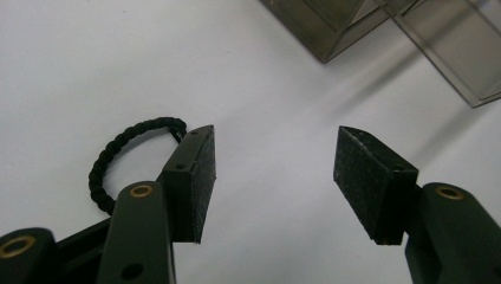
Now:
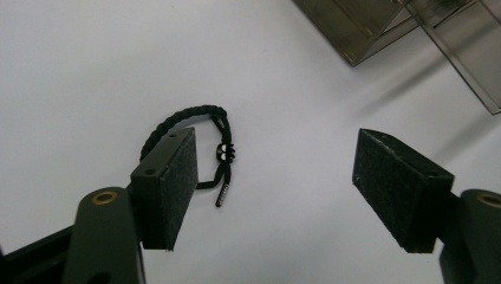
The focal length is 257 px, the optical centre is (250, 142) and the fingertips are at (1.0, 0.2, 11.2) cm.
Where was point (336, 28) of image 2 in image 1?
[303, 24]
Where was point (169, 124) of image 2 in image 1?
[120, 142]
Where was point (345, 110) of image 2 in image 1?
[321, 110]
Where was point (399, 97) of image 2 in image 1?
[376, 93]
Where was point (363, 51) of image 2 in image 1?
[332, 46]
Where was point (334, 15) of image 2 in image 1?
[300, 10]
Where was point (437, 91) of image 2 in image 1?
[415, 85]
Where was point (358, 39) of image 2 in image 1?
[326, 33]
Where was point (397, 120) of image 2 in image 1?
[376, 117]
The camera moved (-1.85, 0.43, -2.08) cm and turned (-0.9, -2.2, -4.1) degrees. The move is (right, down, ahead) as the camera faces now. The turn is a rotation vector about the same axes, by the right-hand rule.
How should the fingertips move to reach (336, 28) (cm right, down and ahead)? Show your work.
Same point in image 1: (303, 24)
Lens distortion: small
Corrected for the turn = (303, 24) rotated by (0.9, 2.2, 4.1) degrees = (322, 22)
Disparity in x = 322 − 336 = -14 px
Pixels from centre = 322 − 250 = 72 px
Depth = (focal length × move right − pixels from centre × move ahead) ÷ disparity = (257 × (-1.85) − 72 × (-2.08)) ÷ (-14) = (-475.45 − (-149.76)) ÷ (-14) = -325.69 ÷ (-14) = 23.3 cm
Right of the camera = (x − centre x) × depth ÷ focal length = (336 − 250) × 23.3 ÷ 257 = 7.8 cm
Down from the camera = (y − centre y) × depth ÷ focal length = (28 − 142) × 23.3 ÷ 257 = -10.3 cm
From the fingertips = (right, down, depth) − fingertips = (7.8, -10.3, 23.3) − (1.0, 0.2, 11.2) = (6.8, -10.5, 12.1) cm
Between the fingers? no
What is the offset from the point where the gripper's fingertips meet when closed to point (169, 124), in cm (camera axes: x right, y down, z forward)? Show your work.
Same point in image 1: (120, 142)
Lens distortion: small
Corrected for the turn = (120, 142) rotated by (0.9, 2.2, 4.1) degrees = (133, 129)
Disparity in x = 133 − 169 = -36 px
Pixels from centre = 133 − 250 = -117 px
Depth = (focal length × move right − pixels from centre × move ahead) ÷ disparity = (257 × (-1.85) − (-117) × (-2.08)) ÷ (-36) = (-475.45 − 243.36) ÷ (-36) = -718.81 ÷ (-36) = 20.0 cm
Right of the camera = (x − centre x) × depth ÷ focal length = (169 − 250) × 20.0 ÷ 257 = -6.3 cm
Down from the camera = (y − centre y) × depth ÷ focal length = (124 − 142) × 20.0 ÷ 257 = -1.4 cm
From the fingertips = (right, down, depth) − fingertips = (-6.3, -1.4, 20.0) − (1.0, 0.2, 11.2) = (-7.3, -1.6, 8.8) cm
Between the fingers? no
